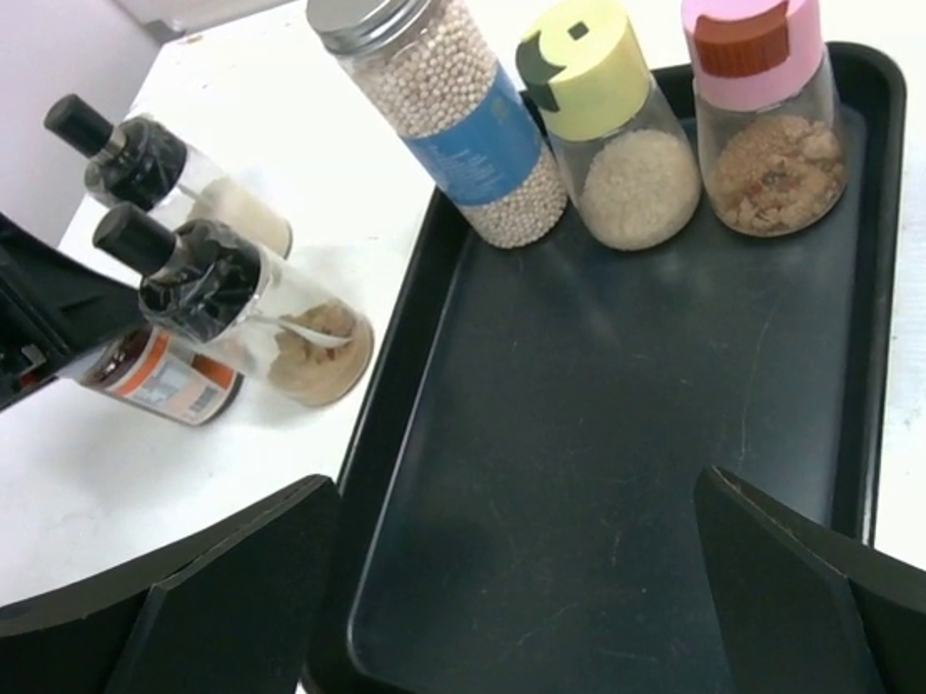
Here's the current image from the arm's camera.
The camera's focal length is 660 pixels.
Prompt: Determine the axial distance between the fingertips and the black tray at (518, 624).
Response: About 0.029 m.

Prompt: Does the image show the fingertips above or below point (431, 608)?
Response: Above.

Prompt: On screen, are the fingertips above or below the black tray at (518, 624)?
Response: Above.

